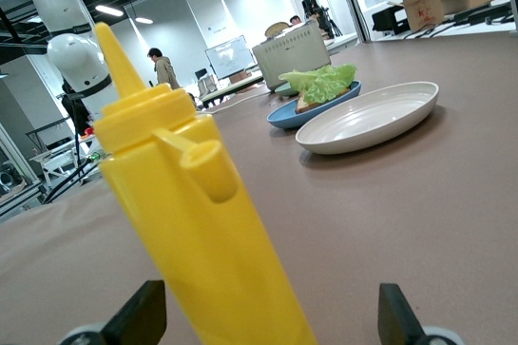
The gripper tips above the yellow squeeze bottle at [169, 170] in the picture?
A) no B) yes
A
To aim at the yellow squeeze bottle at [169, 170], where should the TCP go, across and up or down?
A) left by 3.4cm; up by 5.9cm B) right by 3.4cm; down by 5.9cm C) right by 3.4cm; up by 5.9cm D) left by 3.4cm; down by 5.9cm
A
